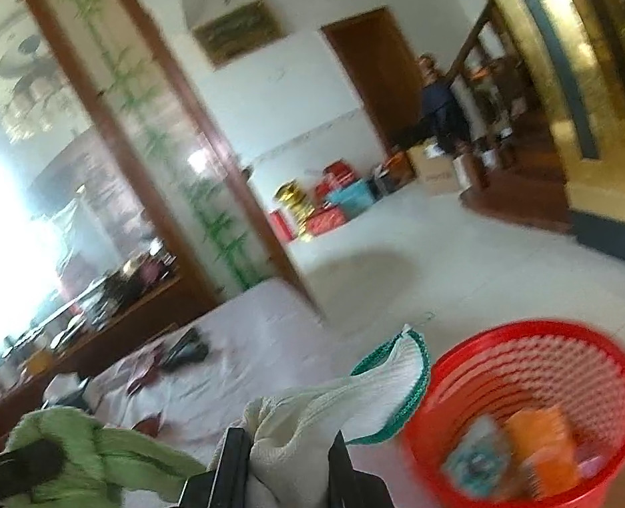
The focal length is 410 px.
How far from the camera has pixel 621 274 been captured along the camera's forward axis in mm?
1511

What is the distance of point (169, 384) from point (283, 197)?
3933 millimetres

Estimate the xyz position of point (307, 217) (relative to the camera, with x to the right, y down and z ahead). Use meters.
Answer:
(-0.047, -0.395, 4.395)

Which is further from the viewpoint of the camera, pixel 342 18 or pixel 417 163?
pixel 342 18

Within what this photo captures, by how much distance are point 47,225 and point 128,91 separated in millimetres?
1296

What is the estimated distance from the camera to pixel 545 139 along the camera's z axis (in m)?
2.534

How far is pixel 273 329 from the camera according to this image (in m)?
0.715

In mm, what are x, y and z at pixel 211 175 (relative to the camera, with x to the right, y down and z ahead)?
(-314, -258, 1267)

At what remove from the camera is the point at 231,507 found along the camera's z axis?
7.1 cm

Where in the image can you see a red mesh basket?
[527,427]

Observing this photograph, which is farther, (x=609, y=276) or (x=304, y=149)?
(x=304, y=149)

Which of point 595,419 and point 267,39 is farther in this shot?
point 267,39

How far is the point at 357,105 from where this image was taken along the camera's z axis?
187.84 inches

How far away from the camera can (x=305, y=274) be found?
137.84 inches

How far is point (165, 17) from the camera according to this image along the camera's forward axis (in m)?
3.562

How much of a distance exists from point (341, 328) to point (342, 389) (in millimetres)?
2245

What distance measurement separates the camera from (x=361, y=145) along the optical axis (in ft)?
15.823

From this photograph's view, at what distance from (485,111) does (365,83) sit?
2.137 m
